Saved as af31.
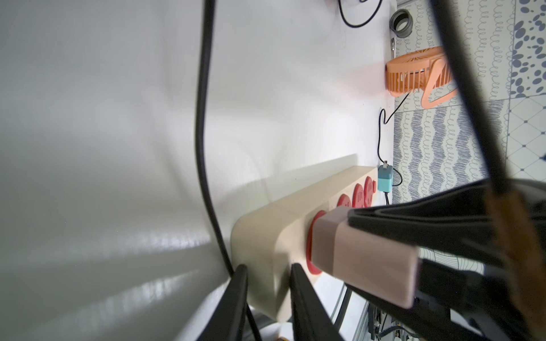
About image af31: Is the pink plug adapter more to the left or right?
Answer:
Right.
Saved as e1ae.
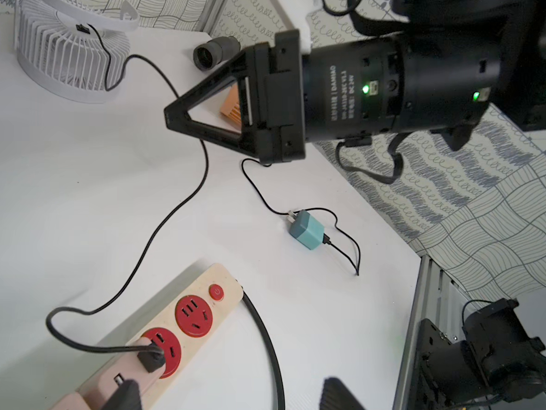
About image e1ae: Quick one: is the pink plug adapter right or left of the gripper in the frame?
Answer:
Left.
